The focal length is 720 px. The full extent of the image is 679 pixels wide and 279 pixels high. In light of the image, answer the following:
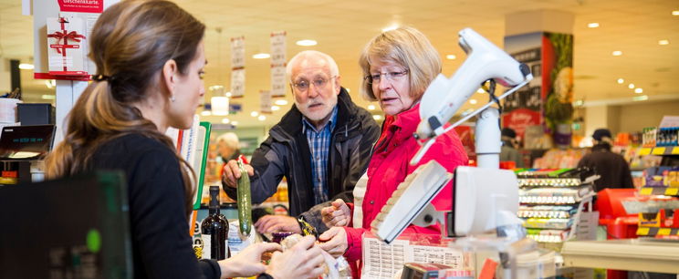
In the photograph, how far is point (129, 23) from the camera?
1.46 meters

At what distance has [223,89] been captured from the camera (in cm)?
1214

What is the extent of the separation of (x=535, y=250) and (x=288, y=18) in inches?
345

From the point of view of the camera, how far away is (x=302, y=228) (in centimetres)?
247

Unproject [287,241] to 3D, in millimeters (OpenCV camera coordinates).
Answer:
(-138, 273, 1932)

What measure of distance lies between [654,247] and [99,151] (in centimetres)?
229

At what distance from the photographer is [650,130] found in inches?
206

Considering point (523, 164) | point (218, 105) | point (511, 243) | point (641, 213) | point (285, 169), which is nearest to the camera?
point (511, 243)

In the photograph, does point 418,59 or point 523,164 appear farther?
point 523,164

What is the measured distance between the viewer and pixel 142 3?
1.50 metres

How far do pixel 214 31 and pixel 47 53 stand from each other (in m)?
8.24

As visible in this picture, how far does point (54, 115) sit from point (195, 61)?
79.4 inches

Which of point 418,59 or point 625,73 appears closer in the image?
point 418,59

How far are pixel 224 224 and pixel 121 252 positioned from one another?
1648mm

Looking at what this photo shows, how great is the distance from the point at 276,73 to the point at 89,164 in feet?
28.7

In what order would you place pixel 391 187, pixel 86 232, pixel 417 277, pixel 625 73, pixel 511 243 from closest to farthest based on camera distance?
pixel 86 232, pixel 511 243, pixel 417 277, pixel 391 187, pixel 625 73

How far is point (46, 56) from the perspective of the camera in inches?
110

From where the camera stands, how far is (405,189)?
1.62 m

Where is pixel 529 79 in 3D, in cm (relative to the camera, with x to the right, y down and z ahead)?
(42, -13, 160)

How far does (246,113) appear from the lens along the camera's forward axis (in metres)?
25.8

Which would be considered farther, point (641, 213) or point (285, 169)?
point (641, 213)

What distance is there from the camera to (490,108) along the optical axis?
61.6 inches

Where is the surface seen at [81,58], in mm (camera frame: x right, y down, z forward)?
(-981, -307, 2740)
